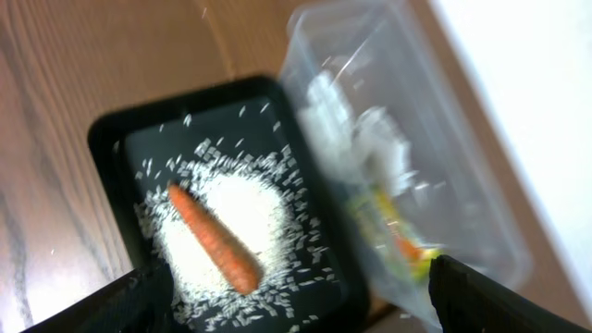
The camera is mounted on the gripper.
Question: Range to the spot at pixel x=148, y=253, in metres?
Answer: Somewhere near 0.281 metres.

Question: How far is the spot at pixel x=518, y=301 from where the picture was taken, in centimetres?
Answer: 6.5 centimetres.

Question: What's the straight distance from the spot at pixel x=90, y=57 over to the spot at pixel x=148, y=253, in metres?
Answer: Straight line: 0.206 metres.

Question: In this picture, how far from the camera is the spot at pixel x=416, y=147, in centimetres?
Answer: Approximately 35.5 centimetres.

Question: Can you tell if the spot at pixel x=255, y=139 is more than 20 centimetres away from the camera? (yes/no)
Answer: yes

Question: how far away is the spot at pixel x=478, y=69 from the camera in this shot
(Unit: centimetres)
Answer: It's roughly 45.3 centimetres from the lens.

